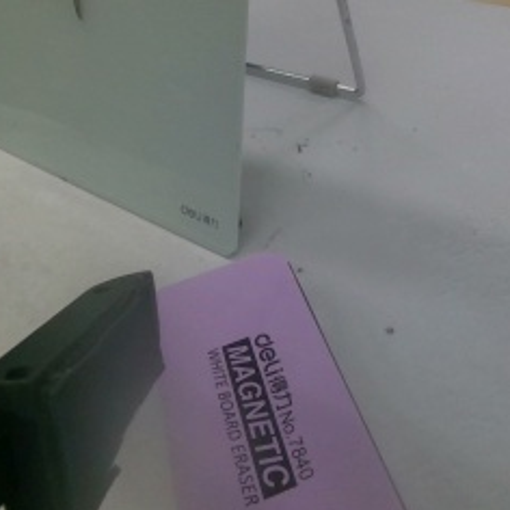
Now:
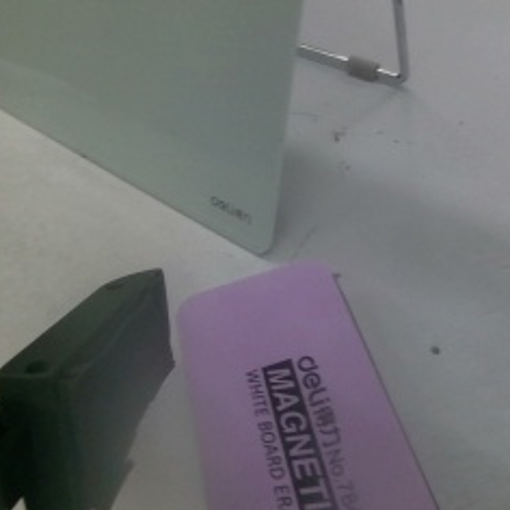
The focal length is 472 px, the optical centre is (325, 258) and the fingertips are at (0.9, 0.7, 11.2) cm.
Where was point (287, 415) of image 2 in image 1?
[245, 385]
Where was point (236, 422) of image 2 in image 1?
[198, 395]
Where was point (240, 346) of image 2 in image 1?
[203, 330]
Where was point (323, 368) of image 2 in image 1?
[277, 344]
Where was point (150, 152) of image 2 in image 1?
[123, 169]
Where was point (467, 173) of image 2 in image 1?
[421, 174]
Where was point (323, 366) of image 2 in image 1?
[277, 342]
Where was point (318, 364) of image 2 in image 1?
[273, 340]
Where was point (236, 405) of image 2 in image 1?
[200, 383]
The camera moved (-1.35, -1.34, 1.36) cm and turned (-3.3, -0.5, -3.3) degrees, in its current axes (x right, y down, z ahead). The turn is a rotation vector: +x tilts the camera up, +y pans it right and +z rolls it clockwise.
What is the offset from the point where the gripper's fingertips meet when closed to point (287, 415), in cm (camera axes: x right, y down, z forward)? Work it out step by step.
Match in image 1: (245, 385)
Lens distortion: small
Without the rotation = (245, 385) rotated by (3.3, 0.5, 3.3) degrees = (244, 352)
Shift in y = 352 - 415 = -63 px
Pixels from centre = 352 - 258 = 94 px
Depth = (focal length * move down - pixels from centre * move ahead) / shift = (472 * (-1.34) - 94 * 1.36) / (-63) = (-632.48 - 127.84) / (-63) = -760.32 / (-63) = 12.1 cm
Right of the camera = (x - centre x) * depth / focal length = (287 - 325) * 12.1 / 472 = -1.0 cm
Down from the camera = (y - centre y) * depth / focal length = (415 - 258) * 12.1 / 472 = 4.0 cm
From the fingertips = (right, down, depth) - fingertips = (-1.0, 4.0, 12.1) - (0.9, 0.7, 11.2) = (-1.9, 3.3, 0.9) cm
Between the fingers? no
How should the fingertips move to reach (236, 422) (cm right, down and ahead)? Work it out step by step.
Match in image 1: (198, 395)
Lens distortion: small
Without the rotation = (198, 395) rotated by (3.3, 0.5, 3.3) degrees = (197, 358)
Shift in y = 358 - 422 = -64 px
Pixels from centre = 358 - 258 = 100 px
Depth = (focal length * move down - pixels from centre * move ahead) / shift = (472 * (-1.34) - 100 * 1.36) / (-64) = (-632.48 - 136) / (-64) = -768.48 / (-64) = 12.0 cm
Right of the camera = (x - centre x) * depth / focal length = (236 - 325) * 12.0 / 472 = -2.3 cm
Down from the camera = (y - centre y) * depth / focal length = (422 - 258) * 12.0 / 472 = 4.2 cm
From the fingertips = (right, down, depth) - fingertips = (-2.3, 4.2, 12.0) - (0.9, 0.7, 11.2) = (-3.2, 3.5, 0.8) cm
Between the fingers? no
